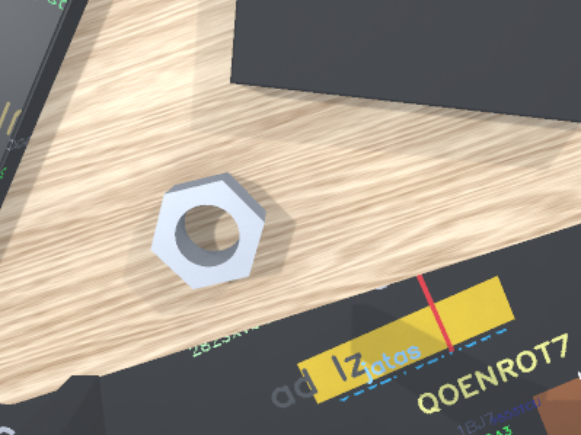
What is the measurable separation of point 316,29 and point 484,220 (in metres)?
0.105

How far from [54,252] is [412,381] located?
16.6 cm

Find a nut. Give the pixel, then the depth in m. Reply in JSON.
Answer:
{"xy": [192, 255], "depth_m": 0.211}

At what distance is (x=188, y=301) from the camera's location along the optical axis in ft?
0.751

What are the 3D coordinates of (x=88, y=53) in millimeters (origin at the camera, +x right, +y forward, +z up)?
(-77, 205, 63)

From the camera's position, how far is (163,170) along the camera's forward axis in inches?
8.49

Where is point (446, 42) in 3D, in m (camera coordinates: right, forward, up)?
(0.054, 0.184, 0.060)

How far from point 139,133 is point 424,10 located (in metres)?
0.116

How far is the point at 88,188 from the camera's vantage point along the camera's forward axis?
21.7 centimetres

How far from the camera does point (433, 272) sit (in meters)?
0.228

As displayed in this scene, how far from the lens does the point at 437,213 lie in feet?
0.727

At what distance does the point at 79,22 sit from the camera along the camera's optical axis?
0.202 meters

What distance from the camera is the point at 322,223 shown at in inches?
8.73

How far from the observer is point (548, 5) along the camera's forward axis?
0.595 feet
